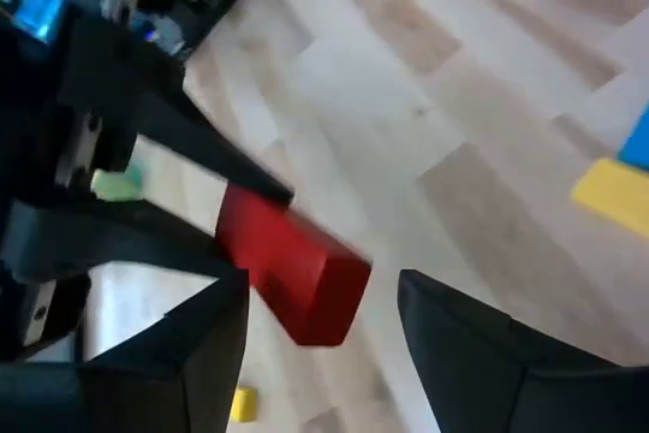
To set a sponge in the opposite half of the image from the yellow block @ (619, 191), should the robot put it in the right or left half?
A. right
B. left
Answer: B
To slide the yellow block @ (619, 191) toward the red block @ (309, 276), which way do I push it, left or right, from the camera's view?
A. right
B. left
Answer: B
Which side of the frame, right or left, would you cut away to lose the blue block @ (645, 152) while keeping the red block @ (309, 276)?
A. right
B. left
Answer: A
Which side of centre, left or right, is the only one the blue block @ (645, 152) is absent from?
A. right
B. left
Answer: B
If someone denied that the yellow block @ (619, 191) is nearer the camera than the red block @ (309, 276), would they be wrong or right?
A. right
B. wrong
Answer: A
